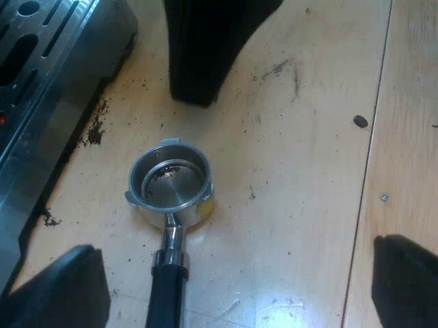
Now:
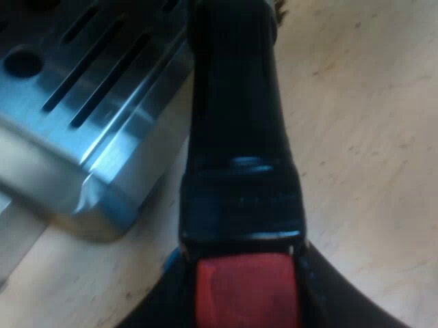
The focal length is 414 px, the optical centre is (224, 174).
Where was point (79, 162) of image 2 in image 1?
out of view
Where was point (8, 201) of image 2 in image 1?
out of view
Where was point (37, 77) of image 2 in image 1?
out of view
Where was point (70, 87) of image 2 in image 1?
out of view
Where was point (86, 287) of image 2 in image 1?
out of view
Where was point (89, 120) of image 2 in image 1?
out of view
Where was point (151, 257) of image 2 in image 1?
out of view
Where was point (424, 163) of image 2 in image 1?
[227, 221]
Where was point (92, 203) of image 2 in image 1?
out of view
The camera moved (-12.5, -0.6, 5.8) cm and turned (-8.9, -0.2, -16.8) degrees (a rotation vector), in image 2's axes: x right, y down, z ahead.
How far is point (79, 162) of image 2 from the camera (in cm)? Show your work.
In image 1: out of view, so can't triangulate
Depth ≈ 18.8 cm
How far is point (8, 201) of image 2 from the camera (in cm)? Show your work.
In image 1: out of view, so can't triangulate
Depth ≈ 18.5 cm
